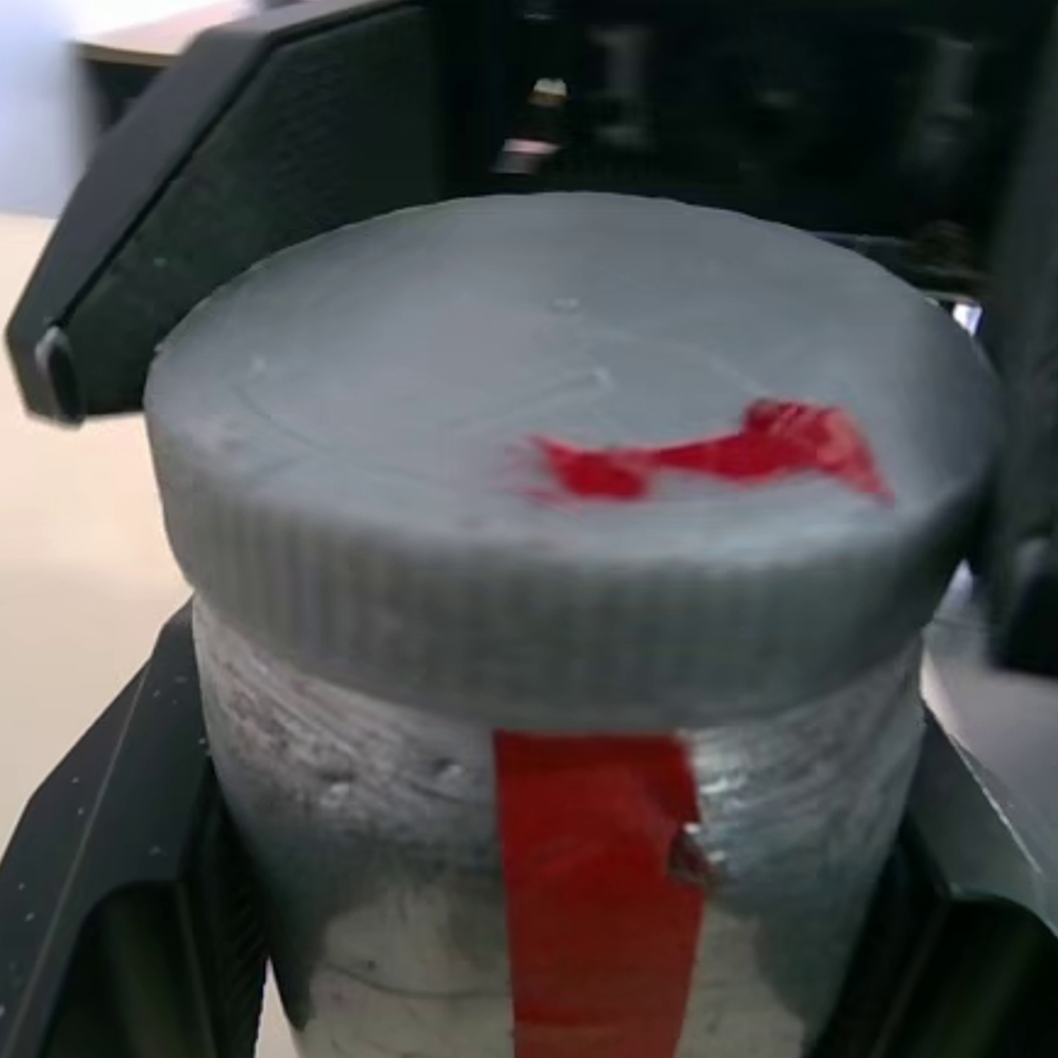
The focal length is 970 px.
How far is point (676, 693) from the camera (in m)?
0.053
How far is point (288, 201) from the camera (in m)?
0.075
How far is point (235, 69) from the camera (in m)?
0.070
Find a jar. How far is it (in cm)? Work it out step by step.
Pixel: (574, 925)
Endpoints: (198, 655), (917, 655)
Apparent span = 917 − 198 = 719 px
Real span ≈ 4.4 cm
Distance from the camera = focal length × real span ÷ apparent span = 970 × 4.4 ÷ 719 = 5.9 cm
